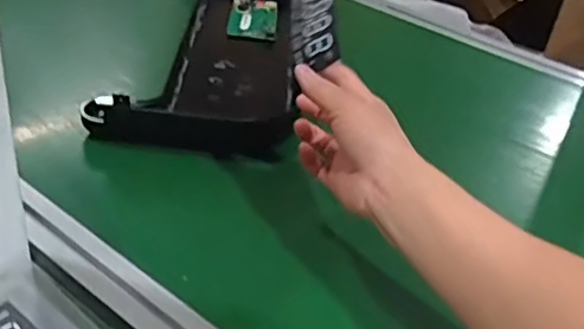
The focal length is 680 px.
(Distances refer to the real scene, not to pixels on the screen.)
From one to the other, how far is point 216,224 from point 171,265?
0.06 metres

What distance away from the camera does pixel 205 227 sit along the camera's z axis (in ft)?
1.79

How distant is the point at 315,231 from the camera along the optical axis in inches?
22.12

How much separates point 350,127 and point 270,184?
16.5 cm

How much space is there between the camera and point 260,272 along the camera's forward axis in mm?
515

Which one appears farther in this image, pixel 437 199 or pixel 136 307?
pixel 136 307

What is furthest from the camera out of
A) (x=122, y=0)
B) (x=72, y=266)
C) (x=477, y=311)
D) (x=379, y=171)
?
(x=122, y=0)

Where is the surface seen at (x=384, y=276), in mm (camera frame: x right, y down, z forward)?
(70, 85, 518)

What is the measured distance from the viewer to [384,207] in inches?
17.10

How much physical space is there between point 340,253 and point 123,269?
0.17 metres

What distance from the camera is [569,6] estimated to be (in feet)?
5.98

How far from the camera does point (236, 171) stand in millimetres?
613

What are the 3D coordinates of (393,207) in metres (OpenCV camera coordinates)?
(0.064, 0.027, 0.429)

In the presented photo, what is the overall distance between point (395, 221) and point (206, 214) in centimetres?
19.1

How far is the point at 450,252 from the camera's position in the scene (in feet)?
1.30

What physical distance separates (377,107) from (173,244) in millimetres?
189

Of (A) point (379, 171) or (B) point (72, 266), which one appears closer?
(A) point (379, 171)

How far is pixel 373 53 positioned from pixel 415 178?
0.57 metres

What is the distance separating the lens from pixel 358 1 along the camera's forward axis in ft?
3.20

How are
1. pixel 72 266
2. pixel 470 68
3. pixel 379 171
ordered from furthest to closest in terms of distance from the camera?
pixel 470 68
pixel 72 266
pixel 379 171

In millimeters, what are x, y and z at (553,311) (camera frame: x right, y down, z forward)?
(134, 76, 354)

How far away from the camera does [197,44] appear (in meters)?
0.81

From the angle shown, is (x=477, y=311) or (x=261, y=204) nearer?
(x=477, y=311)
